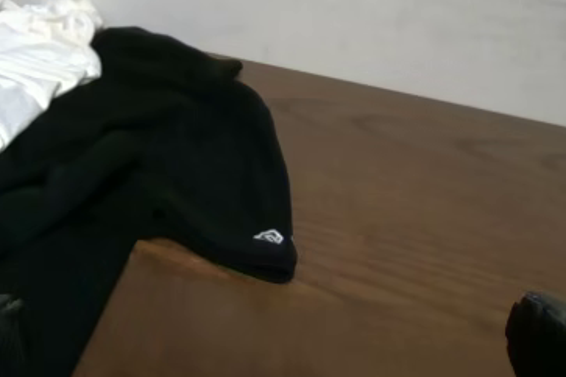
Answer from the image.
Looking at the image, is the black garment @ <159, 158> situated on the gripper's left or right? left
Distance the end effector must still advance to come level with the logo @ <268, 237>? ~20.6 centimeters
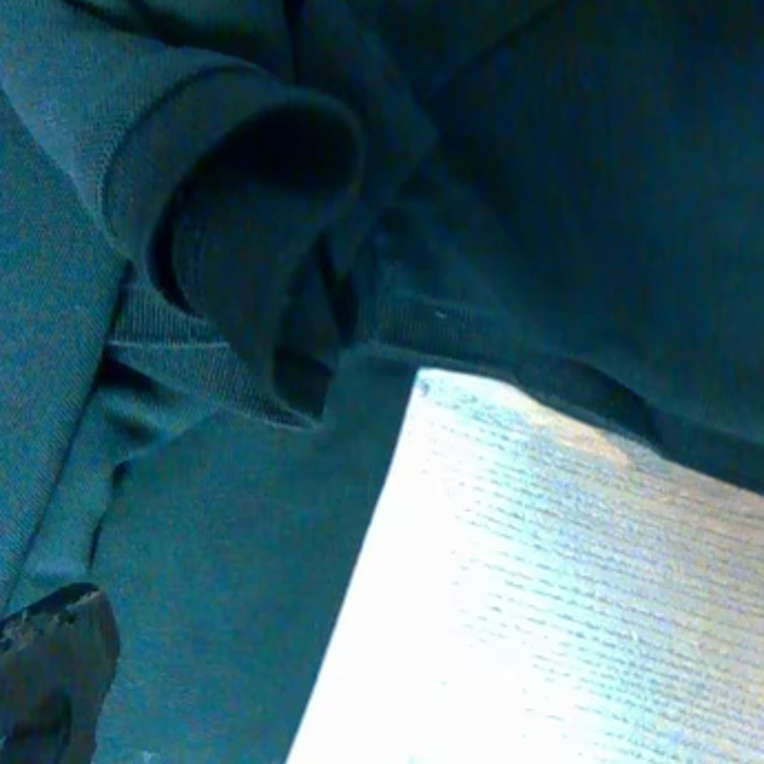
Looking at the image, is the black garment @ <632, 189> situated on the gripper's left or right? right
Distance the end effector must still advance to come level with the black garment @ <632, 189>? ~10.5 centimeters
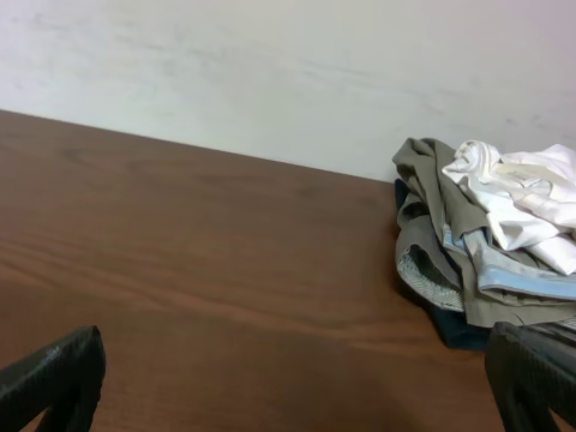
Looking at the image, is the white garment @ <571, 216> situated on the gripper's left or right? right
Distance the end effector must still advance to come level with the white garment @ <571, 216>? ~22.3 centimeters
